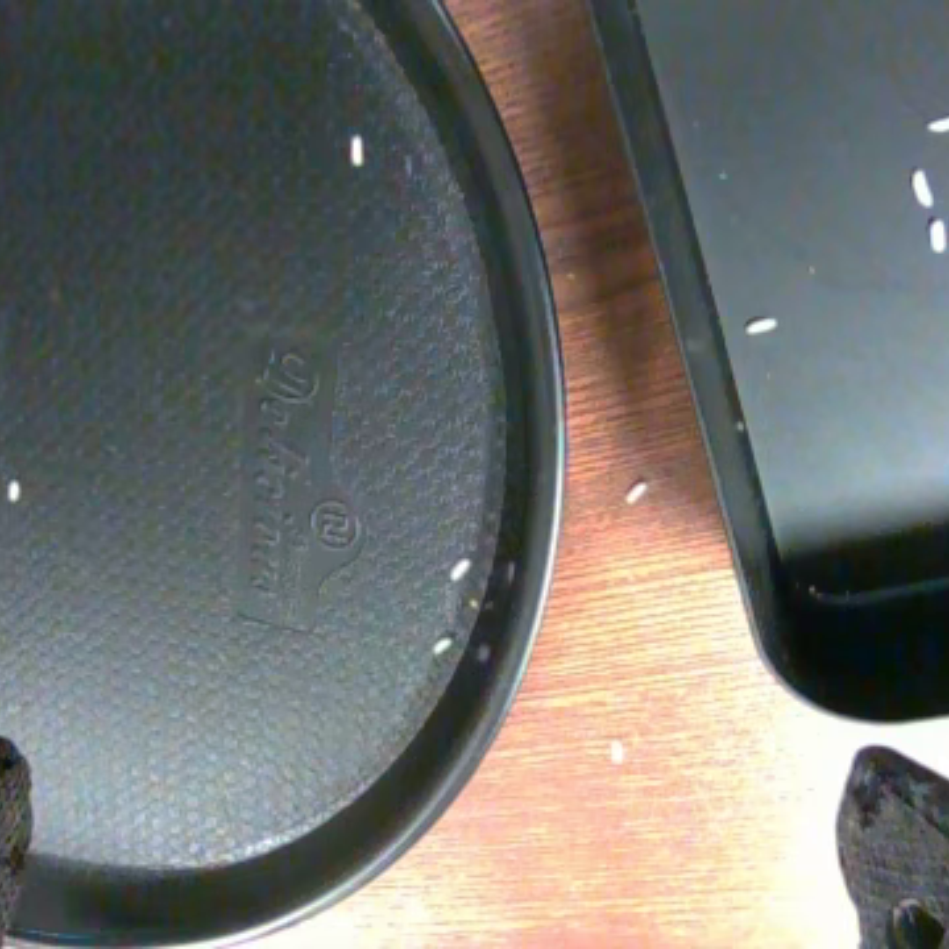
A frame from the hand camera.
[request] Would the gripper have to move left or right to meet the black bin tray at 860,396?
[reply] right
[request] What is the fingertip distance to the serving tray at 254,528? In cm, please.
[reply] 15.6 centimeters
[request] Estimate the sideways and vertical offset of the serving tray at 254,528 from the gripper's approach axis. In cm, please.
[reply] left 5.0 centimeters, down 4.4 centimeters
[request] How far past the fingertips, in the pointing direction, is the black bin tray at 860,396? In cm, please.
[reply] 11.1 centimeters
